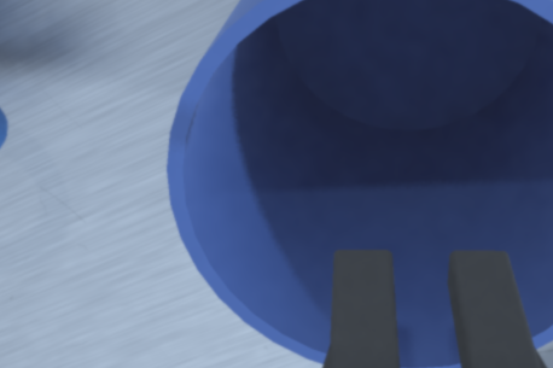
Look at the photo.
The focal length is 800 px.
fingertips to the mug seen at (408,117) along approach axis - 13.6 cm
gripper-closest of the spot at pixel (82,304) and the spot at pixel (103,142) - the spot at pixel (103,142)
